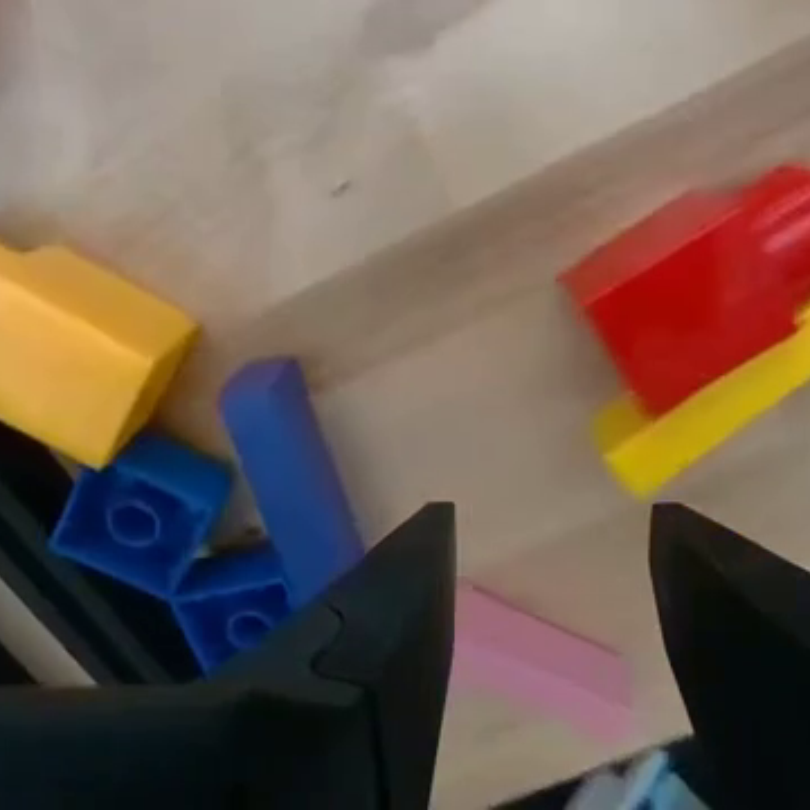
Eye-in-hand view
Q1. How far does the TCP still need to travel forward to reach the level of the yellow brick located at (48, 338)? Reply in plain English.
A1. 2.1 inches.

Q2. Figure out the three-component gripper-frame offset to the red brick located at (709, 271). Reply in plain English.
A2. 1.5 inches right, 1.2 inches up and 2.1 inches forward to reach the red brick located at (709, 271).

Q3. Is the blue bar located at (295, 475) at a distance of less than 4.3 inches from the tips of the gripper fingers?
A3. Yes

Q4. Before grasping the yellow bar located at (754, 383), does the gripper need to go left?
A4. No

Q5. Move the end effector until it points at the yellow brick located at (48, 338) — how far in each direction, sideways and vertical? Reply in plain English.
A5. Shift 4.0 inches left and 0.7 inches up.

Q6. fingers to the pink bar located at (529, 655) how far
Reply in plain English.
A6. It's 4.6 inches.

